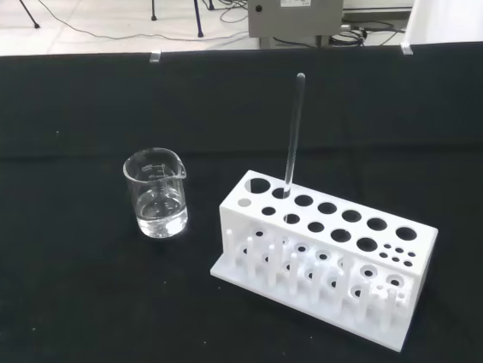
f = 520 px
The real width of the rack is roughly 13.3 cm.
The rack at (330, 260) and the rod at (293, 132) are 14.1 cm apart.
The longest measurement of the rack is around 23.0 cm.
